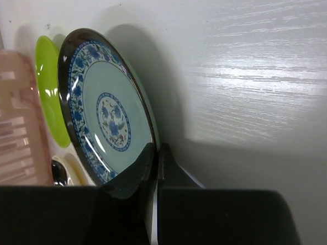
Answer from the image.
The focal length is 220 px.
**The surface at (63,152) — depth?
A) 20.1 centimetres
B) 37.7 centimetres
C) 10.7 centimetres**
B) 37.7 centimetres

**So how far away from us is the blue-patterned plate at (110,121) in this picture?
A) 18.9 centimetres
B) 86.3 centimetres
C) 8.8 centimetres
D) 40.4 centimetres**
A) 18.9 centimetres

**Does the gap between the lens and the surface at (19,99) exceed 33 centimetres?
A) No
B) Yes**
B) Yes

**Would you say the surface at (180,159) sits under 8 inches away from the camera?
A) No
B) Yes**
B) Yes

